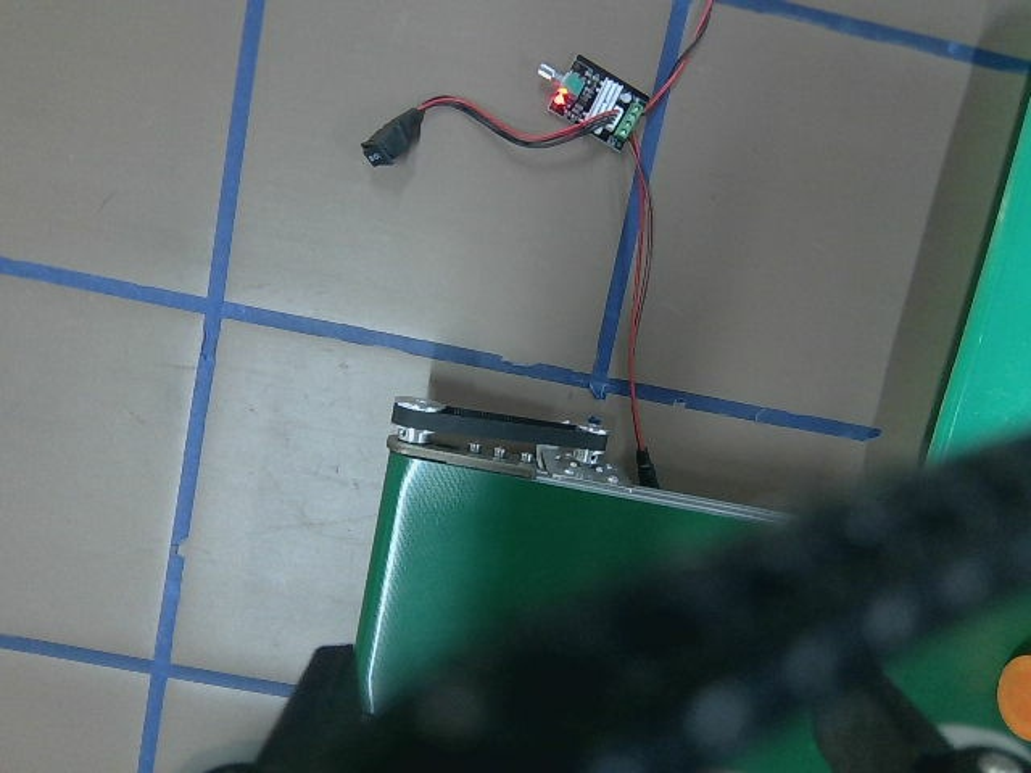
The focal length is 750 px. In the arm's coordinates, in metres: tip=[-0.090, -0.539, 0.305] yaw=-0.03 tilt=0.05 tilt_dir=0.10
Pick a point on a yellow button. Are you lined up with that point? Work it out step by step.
Yellow button: at (1007, 691)
Going straight down, the gripper lands at: (577, 657)
Offset right in the picture ≈ 0.277 m
Offset up in the picture ≈ -0.151 m
Picture right, in the arm's axes = (cos(yaw), sin(yaw)) = (cos(-0.03), sin(-0.03)) = (1.000, -0.030)
Picture up, in the arm's axes = (-sin(yaw), cos(yaw)) = (0.030, 1.000)
Move = offset right × picture right + offset up × picture up = 0.277 × (1.000, -0.030) + (-0.151) × (0.030, 1.000) = (0.272, -0.159) m
New position = tip + move = (-0.090, -0.539) + (0.272, -0.159) = (0.182, -0.698) m
Distance to move = √(0.272² + (-0.159)²) = 0.315 m
Lined up (within 0.02 m)? 0.315 ≥ 0.02, so no
